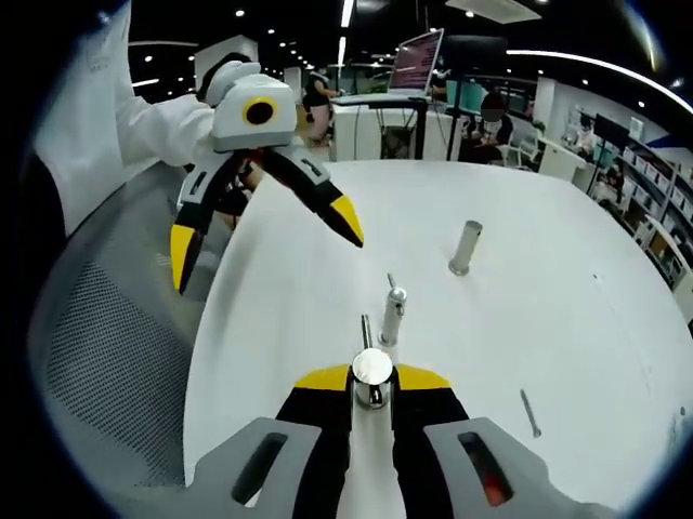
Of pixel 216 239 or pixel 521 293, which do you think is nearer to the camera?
pixel 521 293

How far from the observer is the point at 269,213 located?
358 mm

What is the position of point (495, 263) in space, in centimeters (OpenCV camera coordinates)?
(17.8, -0.2, 26.7)

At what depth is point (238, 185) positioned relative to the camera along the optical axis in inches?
31.35

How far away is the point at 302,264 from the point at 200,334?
145 millimetres

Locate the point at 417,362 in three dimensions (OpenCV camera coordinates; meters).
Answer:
(0.048, 0.083, 0.177)

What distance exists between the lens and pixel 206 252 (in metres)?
0.275

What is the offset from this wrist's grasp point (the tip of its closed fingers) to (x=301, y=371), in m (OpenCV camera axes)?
(-0.053, 0.027, 0.046)

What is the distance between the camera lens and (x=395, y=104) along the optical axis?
535 millimetres

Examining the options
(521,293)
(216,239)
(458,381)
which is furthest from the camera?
(216,239)

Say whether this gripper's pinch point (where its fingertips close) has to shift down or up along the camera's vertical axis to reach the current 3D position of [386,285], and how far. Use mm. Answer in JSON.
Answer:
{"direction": "up", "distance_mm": 39}

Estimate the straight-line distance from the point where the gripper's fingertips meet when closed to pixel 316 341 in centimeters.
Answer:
8.1

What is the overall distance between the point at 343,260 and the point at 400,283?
0.240 ft

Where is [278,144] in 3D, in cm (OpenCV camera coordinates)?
(-7.6, -11.2, 18.4)

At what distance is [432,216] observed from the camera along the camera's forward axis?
346 mm

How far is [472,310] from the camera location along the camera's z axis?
215 mm

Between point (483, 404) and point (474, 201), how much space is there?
14.36 inches

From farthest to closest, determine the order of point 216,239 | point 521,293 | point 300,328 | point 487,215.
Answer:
point 487,215
point 216,239
point 521,293
point 300,328

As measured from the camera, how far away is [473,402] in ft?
0.479

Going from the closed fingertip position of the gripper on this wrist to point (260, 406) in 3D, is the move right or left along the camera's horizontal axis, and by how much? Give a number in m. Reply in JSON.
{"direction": "left", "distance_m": 0.084}

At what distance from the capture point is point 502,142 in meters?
1.718

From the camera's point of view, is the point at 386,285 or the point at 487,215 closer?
the point at 386,285

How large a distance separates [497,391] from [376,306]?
0.470 feet

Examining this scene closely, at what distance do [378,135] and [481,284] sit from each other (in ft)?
6.254

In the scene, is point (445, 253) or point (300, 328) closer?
point (300, 328)

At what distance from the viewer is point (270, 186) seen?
44.4cm

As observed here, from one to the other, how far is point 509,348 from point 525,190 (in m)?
0.494
